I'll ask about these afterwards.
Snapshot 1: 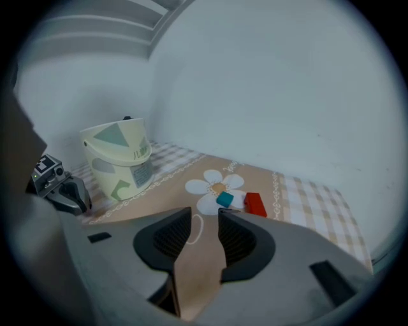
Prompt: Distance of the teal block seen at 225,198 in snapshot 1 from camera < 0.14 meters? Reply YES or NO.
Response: NO

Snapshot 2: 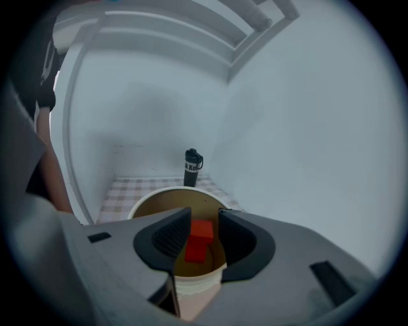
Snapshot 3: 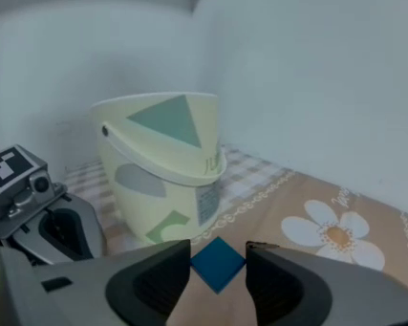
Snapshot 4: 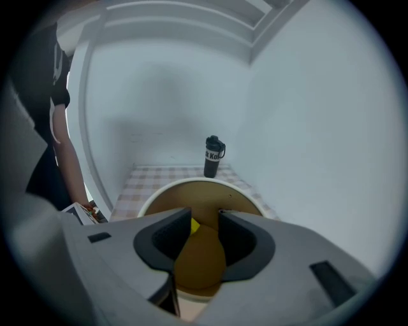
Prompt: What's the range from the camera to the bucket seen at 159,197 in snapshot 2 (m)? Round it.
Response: Close to 0.19 meters.

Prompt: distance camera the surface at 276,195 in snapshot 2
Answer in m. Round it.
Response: About 0.32 meters from the camera.

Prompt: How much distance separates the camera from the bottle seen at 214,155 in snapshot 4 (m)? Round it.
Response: It's 0.45 meters away.

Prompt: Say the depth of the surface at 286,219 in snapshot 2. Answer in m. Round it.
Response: The surface at 286,219 in snapshot 2 sits about 0.27 meters away.

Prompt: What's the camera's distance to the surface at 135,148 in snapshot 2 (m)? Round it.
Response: Looks like 0.47 meters.

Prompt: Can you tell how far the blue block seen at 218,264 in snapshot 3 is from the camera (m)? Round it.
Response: Roughly 0.09 meters from the viewpoint.

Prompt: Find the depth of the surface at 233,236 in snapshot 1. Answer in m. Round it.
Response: 0.07 meters or so.

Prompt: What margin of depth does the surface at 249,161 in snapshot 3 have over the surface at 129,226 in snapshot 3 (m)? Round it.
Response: Depth difference is 0.28 meters.

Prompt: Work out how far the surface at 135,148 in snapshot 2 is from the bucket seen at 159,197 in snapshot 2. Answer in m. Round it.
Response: Somewhere around 0.44 meters.

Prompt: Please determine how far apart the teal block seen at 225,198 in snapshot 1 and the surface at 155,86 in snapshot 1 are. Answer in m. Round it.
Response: roughly 0.81 meters

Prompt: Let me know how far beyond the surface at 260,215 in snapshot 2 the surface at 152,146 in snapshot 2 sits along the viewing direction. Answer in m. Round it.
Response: Approximately 0.15 meters.

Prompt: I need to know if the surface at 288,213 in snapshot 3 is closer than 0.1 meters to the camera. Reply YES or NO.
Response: NO

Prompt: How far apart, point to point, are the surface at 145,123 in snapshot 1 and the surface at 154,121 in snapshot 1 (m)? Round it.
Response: Looks like 0.10 meters.

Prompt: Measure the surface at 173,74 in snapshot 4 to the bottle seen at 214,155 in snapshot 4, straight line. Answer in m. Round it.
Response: The distance is about 0.47 meters.

